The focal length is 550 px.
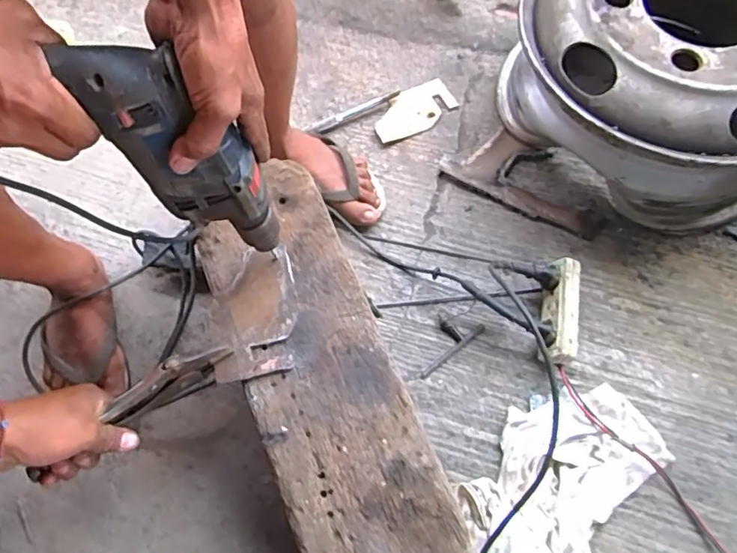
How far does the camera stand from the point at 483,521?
61.0 centimetres

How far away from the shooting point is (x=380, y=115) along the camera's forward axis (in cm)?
91.7

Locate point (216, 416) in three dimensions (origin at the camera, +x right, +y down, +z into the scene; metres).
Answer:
(-0.195, 0.178, 0.705)

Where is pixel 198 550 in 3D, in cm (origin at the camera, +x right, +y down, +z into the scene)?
(-19.6, 31.7, 63.9)

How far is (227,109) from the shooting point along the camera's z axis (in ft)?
1.225

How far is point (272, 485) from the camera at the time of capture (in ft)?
2.197

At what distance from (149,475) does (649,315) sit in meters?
0.681

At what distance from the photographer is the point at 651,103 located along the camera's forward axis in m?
0.654

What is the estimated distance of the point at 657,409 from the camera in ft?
2.271

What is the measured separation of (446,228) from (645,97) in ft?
1.000

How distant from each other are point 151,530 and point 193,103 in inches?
20.36

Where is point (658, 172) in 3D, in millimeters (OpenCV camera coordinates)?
(381, -136, 724)

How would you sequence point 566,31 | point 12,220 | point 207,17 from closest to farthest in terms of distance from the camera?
1. point 207,17
2. point 12,220
3. point 566,31

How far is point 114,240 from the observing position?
826mm

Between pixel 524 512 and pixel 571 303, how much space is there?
0.855 ft

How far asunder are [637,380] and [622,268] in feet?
0.531

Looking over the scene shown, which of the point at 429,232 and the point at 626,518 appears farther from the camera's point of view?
the point at 429,232

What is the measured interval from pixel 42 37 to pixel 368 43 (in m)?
0.730

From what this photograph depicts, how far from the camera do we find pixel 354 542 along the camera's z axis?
19.62 inches

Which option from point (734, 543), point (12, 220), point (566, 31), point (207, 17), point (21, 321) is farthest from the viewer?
point (21, 321)

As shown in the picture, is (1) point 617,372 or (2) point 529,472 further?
(1) point 617,372

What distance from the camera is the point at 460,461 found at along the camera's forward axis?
674 millimetres
